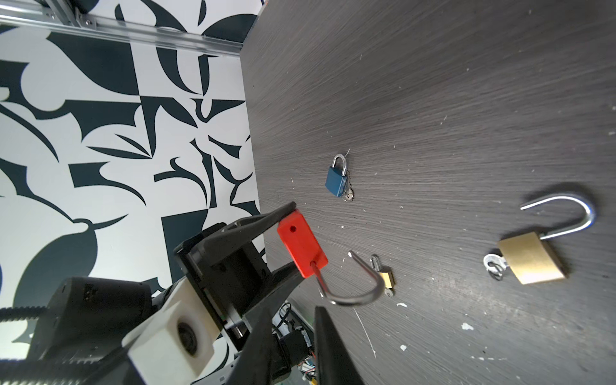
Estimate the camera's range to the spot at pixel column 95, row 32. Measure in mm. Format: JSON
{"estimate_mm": 541}
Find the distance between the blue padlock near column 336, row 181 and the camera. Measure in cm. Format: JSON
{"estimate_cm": 35.2}
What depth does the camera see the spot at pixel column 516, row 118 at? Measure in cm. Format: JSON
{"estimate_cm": 17.3}
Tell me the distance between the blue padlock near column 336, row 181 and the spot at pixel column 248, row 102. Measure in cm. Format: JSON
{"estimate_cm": 45.2}
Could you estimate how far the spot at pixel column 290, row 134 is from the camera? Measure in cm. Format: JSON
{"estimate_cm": 48.4}
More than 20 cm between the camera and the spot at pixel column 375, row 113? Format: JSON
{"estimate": true}
